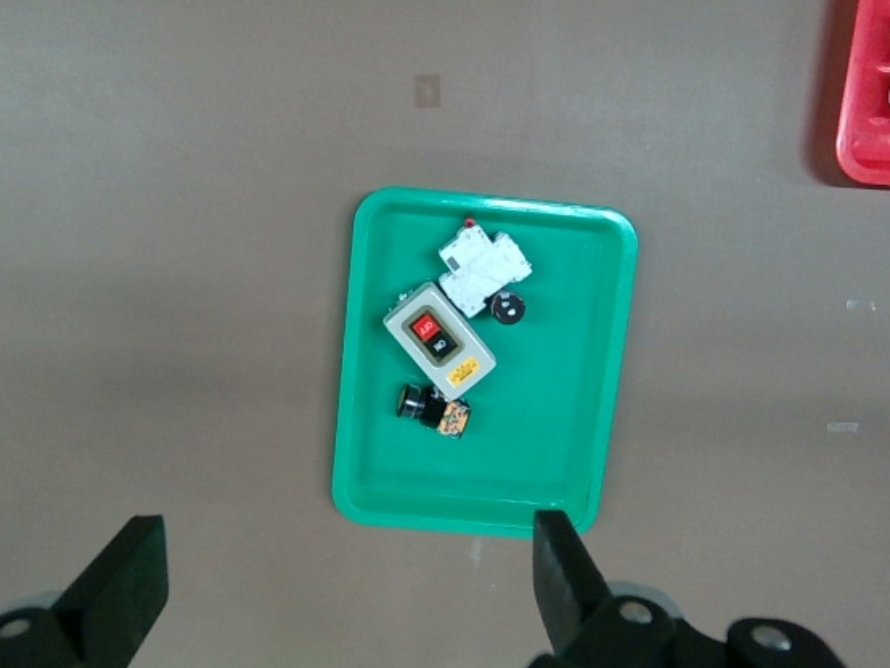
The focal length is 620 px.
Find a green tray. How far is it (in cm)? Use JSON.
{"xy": [527, 455], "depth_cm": 62.9}
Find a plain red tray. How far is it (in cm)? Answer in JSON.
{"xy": [871, 126], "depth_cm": 57.9}
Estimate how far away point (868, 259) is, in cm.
60.1
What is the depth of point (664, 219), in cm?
59.4
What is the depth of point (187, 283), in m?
0.604
